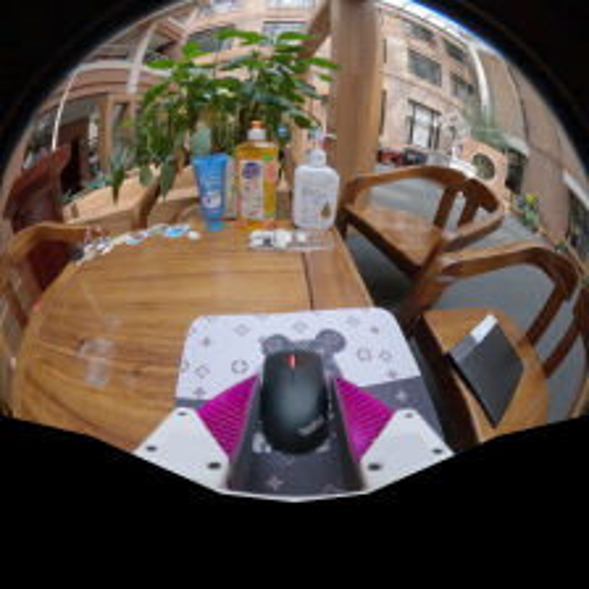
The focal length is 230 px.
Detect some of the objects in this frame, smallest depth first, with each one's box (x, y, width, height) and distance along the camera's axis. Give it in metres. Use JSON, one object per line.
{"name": "mouse pad", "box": [176, 308, 268, 186], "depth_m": 0.242}
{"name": "orange dish soap bottle", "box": [234, 121, 45, 110], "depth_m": 0.357}
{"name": "colorful sticker", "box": [239, 160, 27, 61], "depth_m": 0.371}
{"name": "blue squeeze tube", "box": [192, 153, 34, 78], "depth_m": 0.372}
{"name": "clear plastic package", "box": [247, 229, 87, 23], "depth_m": 0.398}
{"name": "white pump bottle", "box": [292, 134, 47, 95], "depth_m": 0.416}
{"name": "wooden chair", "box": [337, 166, 168, 113], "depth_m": 0.831}

